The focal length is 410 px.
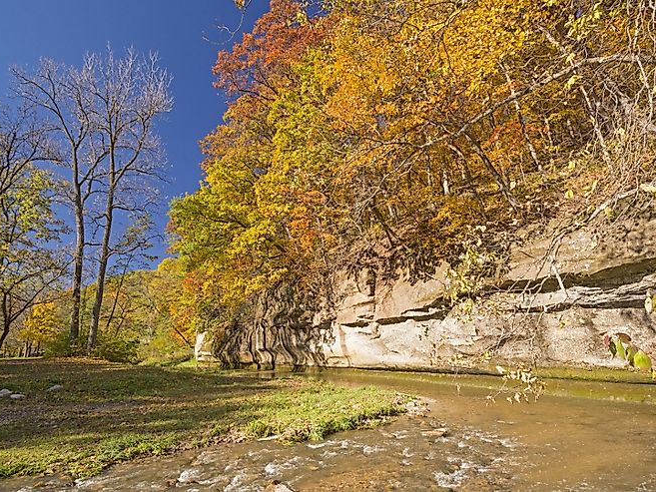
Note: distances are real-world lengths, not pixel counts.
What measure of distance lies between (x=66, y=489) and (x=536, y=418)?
613 cm

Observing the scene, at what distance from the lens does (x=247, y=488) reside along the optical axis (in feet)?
13.2

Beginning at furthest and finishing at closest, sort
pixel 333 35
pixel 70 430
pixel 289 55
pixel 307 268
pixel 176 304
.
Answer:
1. pixel 176 304
2. pixel 289 55
3. pixel 307 268
4. pixel 333 35
5. pixel 70 430

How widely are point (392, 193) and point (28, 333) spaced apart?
3576cm

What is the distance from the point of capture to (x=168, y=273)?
31.3 meters

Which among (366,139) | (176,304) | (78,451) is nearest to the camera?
(366,139)

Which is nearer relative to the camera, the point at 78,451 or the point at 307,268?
the point at 78,451

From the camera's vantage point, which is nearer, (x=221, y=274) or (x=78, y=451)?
(x=78, y=451)

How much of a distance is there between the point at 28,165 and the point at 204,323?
10.9m

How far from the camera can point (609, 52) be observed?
18.9 ft

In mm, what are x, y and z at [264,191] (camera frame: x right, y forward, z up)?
(-2154, 13966, 1865)

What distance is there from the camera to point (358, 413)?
654cm

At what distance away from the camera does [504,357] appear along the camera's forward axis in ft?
29.4

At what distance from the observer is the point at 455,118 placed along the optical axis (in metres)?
8.10

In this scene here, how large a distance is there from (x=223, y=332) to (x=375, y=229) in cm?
1067

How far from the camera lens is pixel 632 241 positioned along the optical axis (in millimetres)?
7055

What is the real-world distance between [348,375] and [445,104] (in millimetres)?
8977

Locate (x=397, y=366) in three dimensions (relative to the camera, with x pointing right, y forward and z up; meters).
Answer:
(2.01, 11.64, -3.46)

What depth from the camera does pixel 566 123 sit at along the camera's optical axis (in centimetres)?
1144

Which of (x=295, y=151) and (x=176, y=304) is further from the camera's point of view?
(x=176, y=304)

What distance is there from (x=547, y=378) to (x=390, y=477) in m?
5.68

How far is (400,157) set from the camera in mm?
8216

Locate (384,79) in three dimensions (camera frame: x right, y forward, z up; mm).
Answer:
(1248, 8865, 3634)
